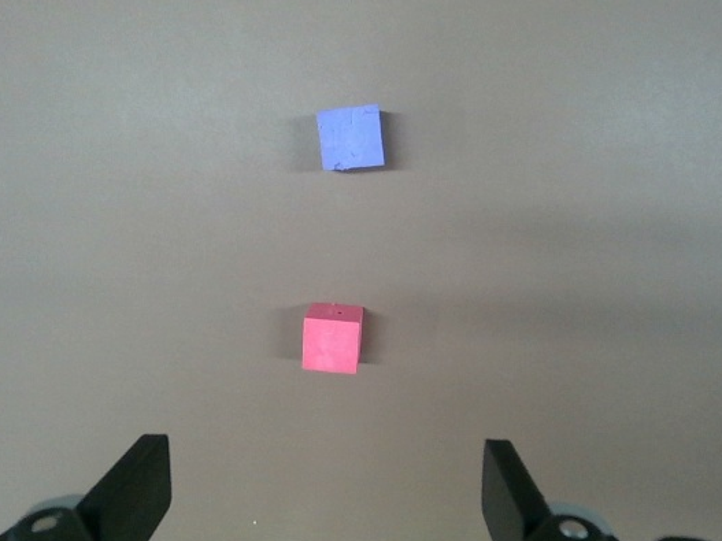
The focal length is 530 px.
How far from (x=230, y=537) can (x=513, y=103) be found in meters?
0.637

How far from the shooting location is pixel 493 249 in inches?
23.44

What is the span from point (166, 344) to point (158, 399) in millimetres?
74

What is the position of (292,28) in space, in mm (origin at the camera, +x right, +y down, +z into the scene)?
(-72, -256, 558)

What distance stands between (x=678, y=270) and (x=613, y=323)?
9.2 cm

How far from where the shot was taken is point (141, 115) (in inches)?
23.06

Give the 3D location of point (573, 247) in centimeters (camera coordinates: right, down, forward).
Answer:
(23.6, -2.6, 58.9)

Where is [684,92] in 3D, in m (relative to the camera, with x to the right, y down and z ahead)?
(0.338, -0.186, 0.549)

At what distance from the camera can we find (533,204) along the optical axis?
1.910 ft

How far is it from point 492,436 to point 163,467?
1.835 feet

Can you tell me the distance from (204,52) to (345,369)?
37.3 centimetres

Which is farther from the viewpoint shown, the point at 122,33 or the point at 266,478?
the point at 266,478

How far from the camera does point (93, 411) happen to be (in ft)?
2.184

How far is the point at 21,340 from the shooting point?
25.61 inches

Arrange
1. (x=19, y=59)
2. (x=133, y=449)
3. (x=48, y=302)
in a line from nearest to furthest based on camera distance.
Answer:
1. (x=133, y=449)
2. (x=19, y=59)
3. (x=48, y=302)

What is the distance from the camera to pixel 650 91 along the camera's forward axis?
551 millimetres

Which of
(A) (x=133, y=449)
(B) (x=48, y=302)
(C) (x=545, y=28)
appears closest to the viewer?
(A) (x=133, y=449)

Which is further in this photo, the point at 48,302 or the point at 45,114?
the point at 48,302

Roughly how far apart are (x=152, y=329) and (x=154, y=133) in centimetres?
23.0

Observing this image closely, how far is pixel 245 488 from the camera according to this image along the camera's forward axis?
2.219 ft

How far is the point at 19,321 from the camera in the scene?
64.5 cm

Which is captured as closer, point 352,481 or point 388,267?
point 388,267

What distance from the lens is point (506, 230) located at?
590mm
